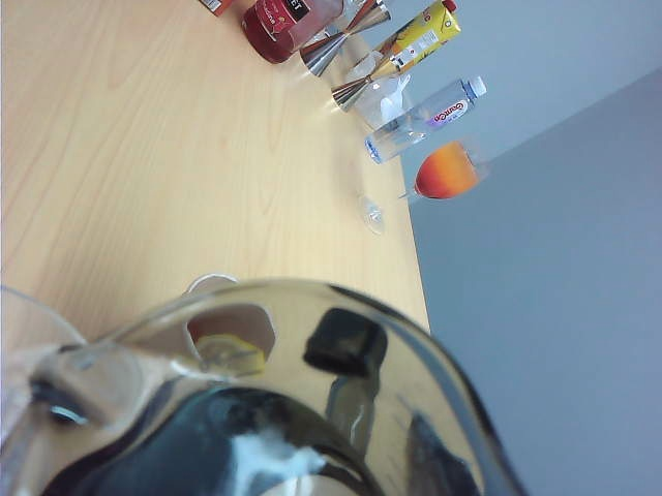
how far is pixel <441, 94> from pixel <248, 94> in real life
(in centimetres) 37.4cm
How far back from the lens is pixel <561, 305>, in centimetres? 169.2cm
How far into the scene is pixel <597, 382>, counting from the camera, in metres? 1.472m
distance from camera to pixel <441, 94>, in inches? 33.0in
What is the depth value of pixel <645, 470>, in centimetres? 127.0cm
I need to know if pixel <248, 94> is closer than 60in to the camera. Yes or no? Yes
